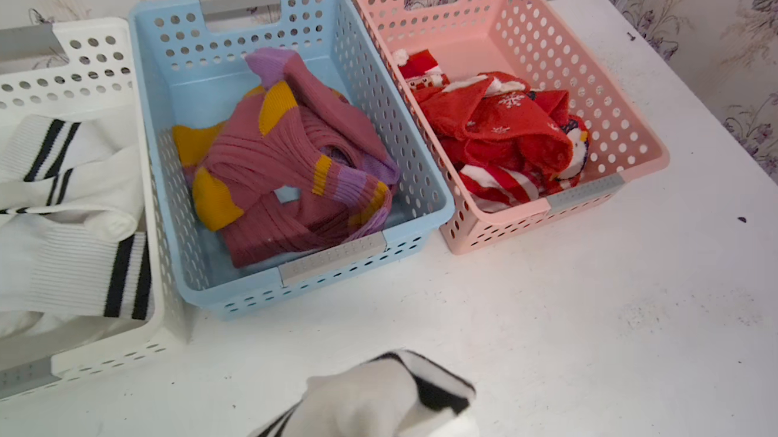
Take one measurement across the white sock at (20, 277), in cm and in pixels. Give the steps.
Real span ≈ 7.9 cm
Edge pixels: (10, 220), (31, 334)
Span in pixels = √((31 - 10)² + (334 - 220)²) = 116 px
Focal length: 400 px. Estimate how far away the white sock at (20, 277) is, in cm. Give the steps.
Depth = focal length × real span / span in pixels = 400 × 7.9 / 116 = 27.2 cm
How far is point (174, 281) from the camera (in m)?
0.290
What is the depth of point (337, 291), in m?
0.357
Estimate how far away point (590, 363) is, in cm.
35.4
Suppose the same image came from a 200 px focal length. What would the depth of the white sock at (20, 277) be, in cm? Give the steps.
Depth = focal length × real span / span in pixels = 200 × 7.9 / 116 = 13.6 cm
